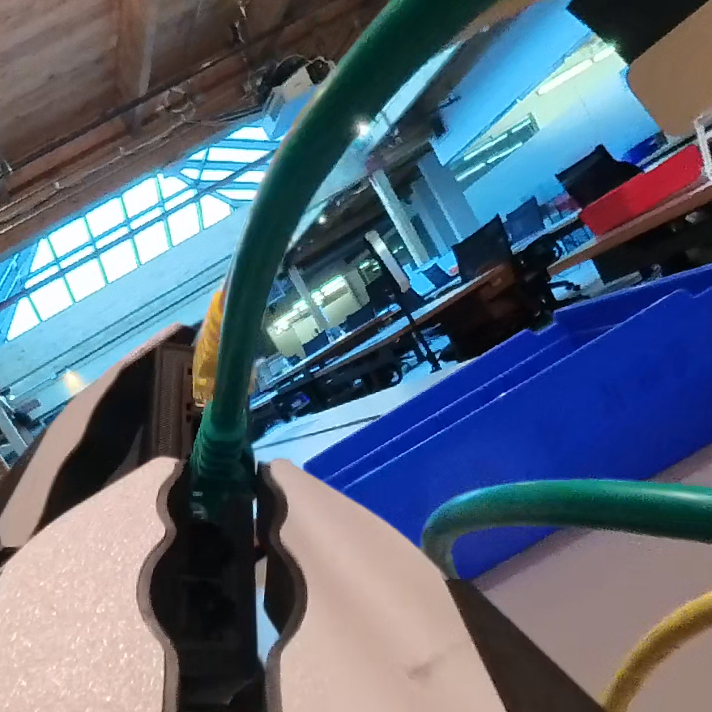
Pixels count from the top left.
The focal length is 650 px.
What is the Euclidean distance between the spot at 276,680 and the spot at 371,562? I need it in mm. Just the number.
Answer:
28
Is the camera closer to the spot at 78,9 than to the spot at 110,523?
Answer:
no
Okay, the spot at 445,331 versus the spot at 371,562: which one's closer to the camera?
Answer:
spot at 371,562
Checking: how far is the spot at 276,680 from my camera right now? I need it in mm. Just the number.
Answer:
71
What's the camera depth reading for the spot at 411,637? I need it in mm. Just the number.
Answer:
82
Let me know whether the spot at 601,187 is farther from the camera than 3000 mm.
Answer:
yes
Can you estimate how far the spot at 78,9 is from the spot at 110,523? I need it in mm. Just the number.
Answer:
5112
